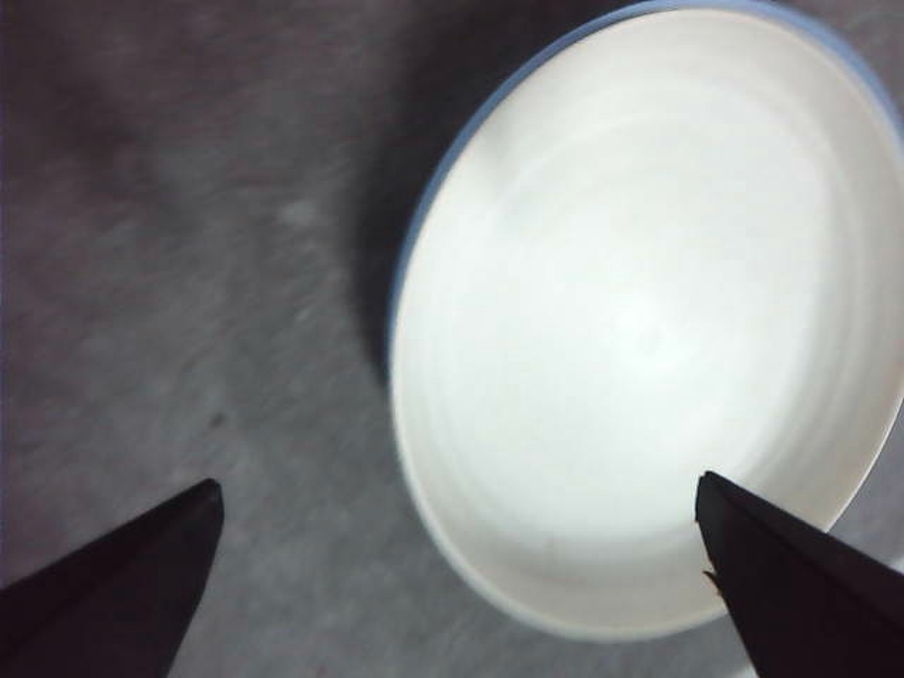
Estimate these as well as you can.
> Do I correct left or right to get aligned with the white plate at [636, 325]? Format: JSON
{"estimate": "right"}
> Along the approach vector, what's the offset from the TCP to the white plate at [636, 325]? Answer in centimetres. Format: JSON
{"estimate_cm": 10.9}
